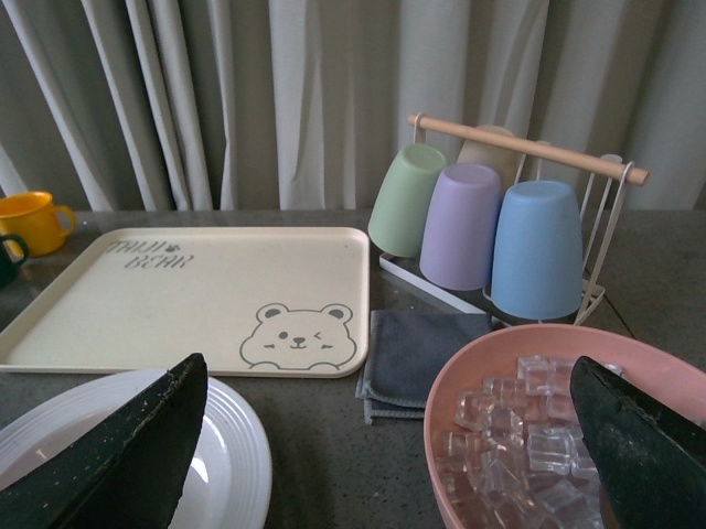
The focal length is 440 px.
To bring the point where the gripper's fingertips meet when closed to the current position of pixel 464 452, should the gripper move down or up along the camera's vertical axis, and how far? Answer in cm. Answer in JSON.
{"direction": "down", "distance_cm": 9.1}

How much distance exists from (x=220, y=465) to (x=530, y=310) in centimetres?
27.2

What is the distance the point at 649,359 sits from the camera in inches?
11.38

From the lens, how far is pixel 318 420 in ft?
1.180

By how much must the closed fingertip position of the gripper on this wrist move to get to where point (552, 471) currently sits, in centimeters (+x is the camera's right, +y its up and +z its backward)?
(11.0, -9.8, -15.9)

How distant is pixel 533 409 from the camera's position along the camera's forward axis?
302 millimetres

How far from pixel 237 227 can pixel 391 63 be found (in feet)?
1.003

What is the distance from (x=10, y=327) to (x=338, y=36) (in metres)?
0.495

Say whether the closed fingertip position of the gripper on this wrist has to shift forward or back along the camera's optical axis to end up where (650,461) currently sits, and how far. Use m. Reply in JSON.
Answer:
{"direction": "back", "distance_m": 0.024}

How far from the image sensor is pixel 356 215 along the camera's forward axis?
0.676 m

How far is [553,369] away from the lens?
11.98 inches

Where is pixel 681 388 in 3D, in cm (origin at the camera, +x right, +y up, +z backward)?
(20.8, -7.6, -27.6)

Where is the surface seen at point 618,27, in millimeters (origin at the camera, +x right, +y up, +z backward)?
(315, 289, -517)

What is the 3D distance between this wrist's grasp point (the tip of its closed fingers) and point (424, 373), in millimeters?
298

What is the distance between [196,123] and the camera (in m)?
0.618

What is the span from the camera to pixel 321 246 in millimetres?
598

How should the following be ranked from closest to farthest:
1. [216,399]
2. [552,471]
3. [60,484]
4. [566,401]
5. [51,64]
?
1. [60,484]
2. [552,471]
3. [566,401]
4. [216,399]
5. [51,64]

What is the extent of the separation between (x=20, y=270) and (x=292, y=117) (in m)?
0.410

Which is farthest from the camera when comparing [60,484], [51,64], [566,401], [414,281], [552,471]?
[51,64]

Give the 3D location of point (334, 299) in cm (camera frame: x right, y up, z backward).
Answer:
(-2.1, -3.4, -49.5)

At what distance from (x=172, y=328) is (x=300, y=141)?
31.3 cm

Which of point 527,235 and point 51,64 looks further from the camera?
point 51,64

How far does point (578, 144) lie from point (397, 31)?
0.289 metres

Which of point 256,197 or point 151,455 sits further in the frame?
point 256,197

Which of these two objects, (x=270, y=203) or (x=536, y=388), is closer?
(x=536, y=388)

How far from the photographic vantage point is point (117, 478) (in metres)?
0.067

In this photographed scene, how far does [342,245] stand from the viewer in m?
0.597
